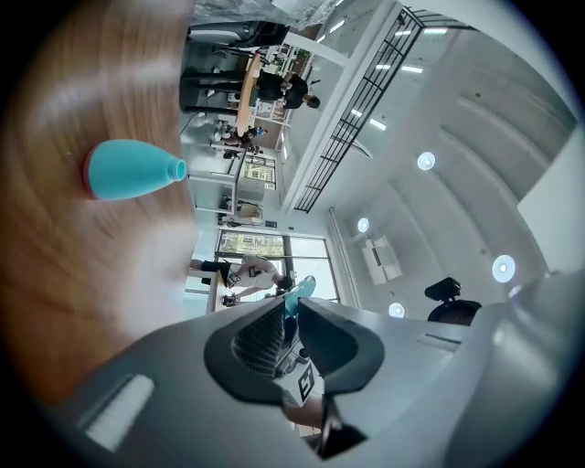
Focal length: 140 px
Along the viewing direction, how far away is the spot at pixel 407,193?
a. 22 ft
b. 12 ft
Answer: b
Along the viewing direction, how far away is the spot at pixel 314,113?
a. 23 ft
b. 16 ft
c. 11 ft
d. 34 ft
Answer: c
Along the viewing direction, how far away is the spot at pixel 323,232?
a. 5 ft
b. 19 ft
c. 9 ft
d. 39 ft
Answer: b
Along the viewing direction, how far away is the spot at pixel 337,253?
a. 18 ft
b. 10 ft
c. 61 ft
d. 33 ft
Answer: a
